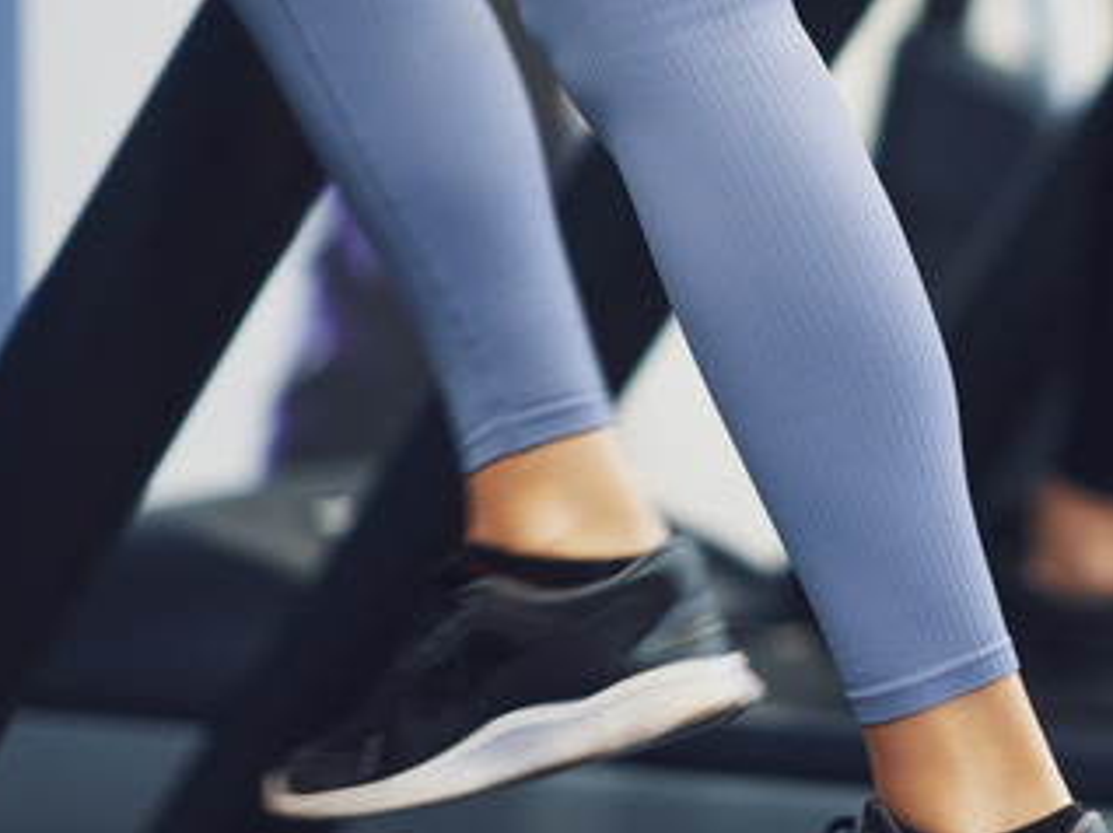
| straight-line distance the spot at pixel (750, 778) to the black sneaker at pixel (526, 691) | 0.96 m. |
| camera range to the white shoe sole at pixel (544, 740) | 2.03 m. |
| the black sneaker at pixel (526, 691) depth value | 2.04 m. |
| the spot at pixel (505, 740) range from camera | 2.04 m. |
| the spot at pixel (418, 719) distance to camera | 2.06 m. |
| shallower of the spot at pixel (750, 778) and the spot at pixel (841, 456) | The spot at pixel (841, 456). |
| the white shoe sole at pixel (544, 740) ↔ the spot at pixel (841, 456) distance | 0.25 m. |
